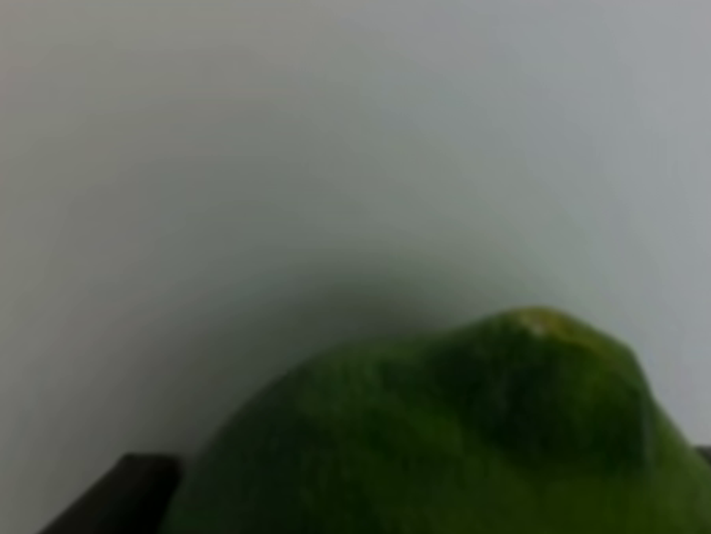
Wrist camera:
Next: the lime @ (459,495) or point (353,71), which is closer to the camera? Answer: the lime @ (459,495)
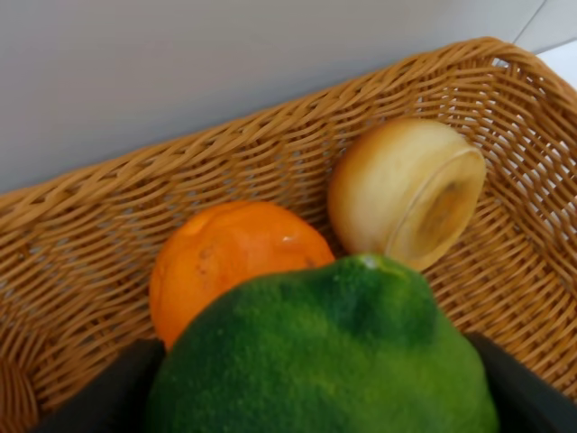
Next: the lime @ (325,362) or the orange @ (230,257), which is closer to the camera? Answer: the lime
